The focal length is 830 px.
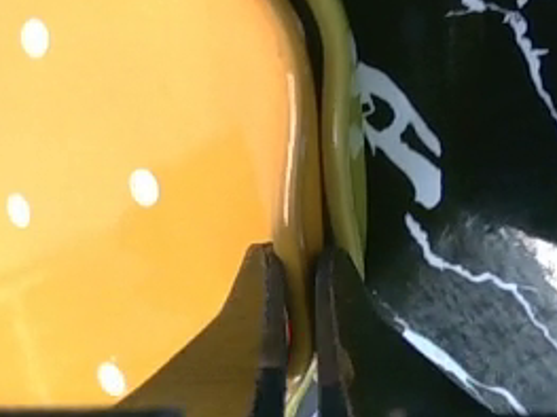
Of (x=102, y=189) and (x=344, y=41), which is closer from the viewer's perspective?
(x=344, y=41)

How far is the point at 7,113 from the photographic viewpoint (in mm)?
193

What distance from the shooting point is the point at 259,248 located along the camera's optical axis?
144 millimetres

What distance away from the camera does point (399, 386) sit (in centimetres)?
8.6

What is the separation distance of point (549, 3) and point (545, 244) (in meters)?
0.04

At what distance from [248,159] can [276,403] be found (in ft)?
0.25

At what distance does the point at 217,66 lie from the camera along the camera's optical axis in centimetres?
15.4

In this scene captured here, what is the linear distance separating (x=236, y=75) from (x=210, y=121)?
0.01 metres

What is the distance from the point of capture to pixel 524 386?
0.553ft

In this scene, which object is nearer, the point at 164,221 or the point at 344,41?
the point at 344,41

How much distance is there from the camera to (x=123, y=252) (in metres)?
0.18

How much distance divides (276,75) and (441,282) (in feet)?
0.19

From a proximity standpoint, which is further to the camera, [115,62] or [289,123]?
[115,62]

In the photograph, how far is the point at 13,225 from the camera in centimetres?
20.4

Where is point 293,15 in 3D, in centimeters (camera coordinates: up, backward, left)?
(3.3, -14.2, -0.3)

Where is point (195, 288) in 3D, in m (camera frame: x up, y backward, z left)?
(-0.017, -0.176, 0.017)

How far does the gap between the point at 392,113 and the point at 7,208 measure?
98 mm

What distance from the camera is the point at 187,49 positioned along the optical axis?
0.16 m

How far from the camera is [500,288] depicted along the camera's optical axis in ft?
0.54

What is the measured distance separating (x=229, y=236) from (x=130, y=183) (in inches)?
1.07

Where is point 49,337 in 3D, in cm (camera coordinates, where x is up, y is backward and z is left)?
(-3.1, -20.8, 5.6)
